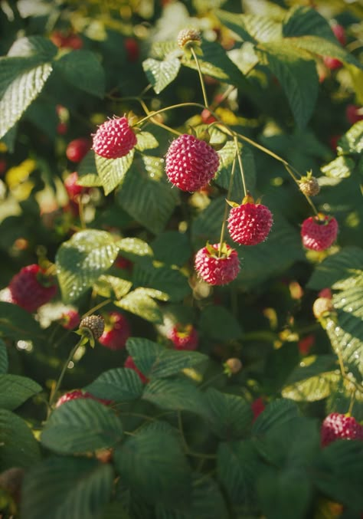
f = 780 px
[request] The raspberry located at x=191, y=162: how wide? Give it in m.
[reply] Best guess: 0.020 meters.
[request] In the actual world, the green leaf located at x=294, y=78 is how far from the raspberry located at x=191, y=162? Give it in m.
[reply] 0.085 meters
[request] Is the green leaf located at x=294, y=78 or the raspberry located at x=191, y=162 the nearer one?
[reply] Closer: the raspberry
